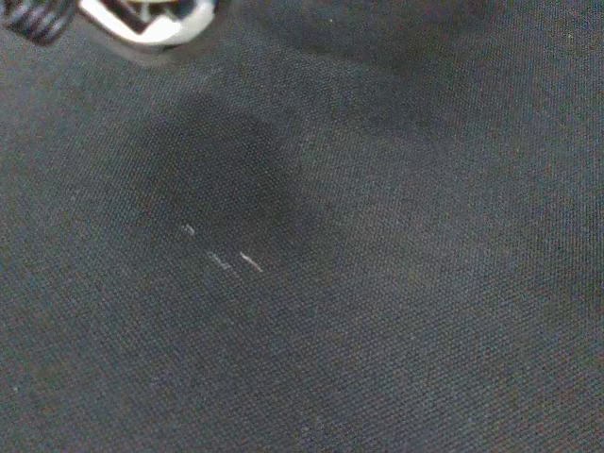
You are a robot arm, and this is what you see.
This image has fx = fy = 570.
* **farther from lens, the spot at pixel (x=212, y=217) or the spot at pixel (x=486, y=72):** spot at pixel (x=486, y=72)
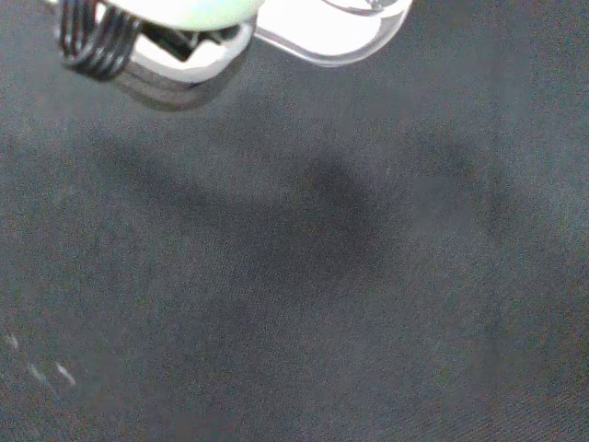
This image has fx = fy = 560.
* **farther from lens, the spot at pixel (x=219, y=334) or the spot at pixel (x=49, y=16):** spot at pixel (x=49, y=16)
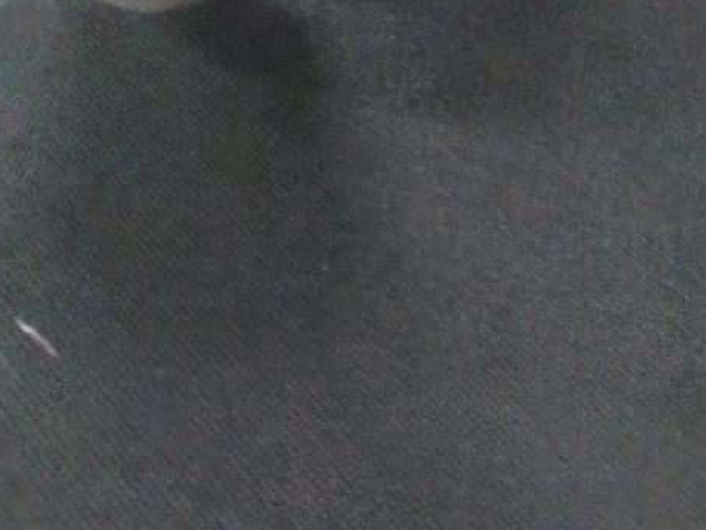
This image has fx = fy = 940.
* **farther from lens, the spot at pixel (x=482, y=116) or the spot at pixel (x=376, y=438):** spot at pixel (x=482, y=116)
